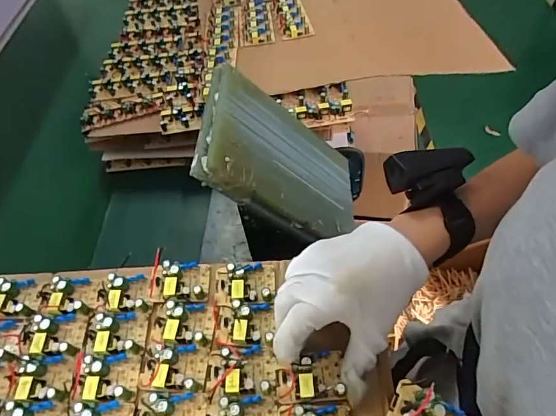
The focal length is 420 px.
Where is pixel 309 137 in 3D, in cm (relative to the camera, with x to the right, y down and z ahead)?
(4.7, -10.3, 61.1)

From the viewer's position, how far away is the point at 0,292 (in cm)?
36.4

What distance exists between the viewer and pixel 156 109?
0.66 m

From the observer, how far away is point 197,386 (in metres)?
0.31

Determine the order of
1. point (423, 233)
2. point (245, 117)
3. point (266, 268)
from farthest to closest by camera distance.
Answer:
point (245, 117) > point (266, 268) > point (423, 233)

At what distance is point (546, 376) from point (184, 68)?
66.4 cm

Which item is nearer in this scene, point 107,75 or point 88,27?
point 107,75

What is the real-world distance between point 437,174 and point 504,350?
139mm

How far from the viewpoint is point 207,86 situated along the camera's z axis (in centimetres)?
63.9

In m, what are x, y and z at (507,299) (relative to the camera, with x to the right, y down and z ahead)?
(0.137, 0.055, 0.249)

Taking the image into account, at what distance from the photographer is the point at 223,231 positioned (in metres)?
0.62

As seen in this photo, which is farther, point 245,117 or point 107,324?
point 245,117

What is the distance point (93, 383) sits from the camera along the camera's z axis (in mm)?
311

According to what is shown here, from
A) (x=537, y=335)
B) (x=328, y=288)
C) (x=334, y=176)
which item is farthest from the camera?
(x=334, y=176)

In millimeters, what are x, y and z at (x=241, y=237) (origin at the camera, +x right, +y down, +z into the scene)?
(-54, 44, 609)

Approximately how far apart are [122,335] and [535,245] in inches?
12.05

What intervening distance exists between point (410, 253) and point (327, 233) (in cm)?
22.7

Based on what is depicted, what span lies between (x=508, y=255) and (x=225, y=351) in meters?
0.20

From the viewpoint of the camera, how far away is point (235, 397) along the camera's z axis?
29.9 cm

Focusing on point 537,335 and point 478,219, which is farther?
point 478,219

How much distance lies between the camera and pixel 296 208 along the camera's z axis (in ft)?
1.65

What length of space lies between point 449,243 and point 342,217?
24.4 cm

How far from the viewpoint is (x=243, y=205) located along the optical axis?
1.550 feet
